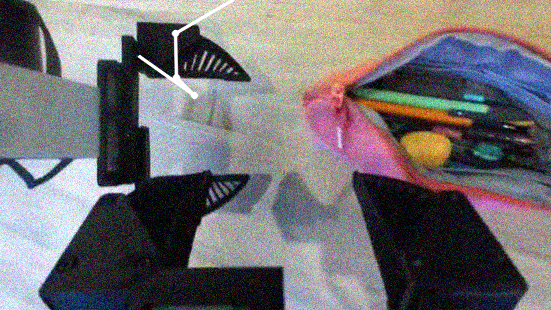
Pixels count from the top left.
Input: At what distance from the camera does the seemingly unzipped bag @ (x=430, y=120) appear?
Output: Somewhere near 0.279 m.
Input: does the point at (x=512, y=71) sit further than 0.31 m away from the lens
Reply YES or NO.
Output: NO
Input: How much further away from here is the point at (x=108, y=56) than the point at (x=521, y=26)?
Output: by 0.167 m
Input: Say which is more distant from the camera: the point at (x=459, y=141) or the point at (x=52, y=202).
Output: The point at (x=52, y=202) is the more distant one.
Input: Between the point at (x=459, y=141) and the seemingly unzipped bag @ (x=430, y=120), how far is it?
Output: approx 0.031 m
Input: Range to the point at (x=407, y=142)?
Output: About 0.283 m from the camera.
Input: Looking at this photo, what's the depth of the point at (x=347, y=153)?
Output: About 0.292 m.
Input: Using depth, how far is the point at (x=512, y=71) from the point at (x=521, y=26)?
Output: I get 0.093 m.
